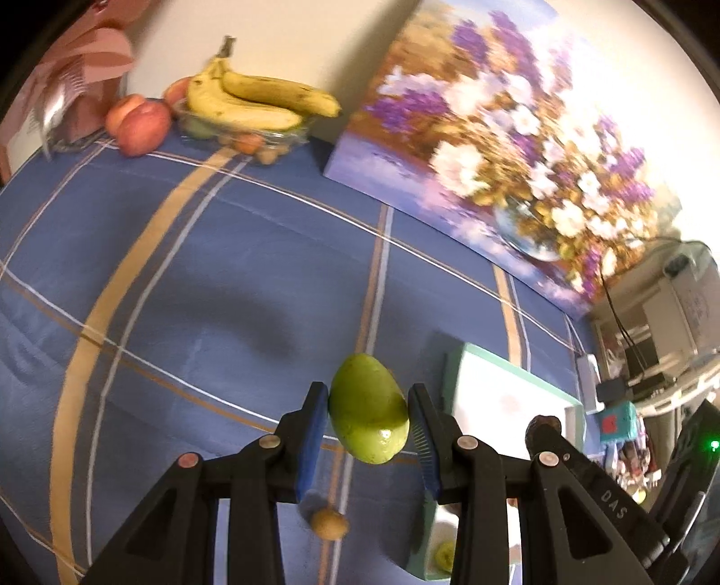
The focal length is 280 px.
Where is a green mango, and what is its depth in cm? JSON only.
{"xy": [368, 407], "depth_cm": 10.7}
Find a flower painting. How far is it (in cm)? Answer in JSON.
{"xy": [481, 131], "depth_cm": 25.7}
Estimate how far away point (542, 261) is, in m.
0.386
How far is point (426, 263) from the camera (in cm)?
32.4
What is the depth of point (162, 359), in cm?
16.4
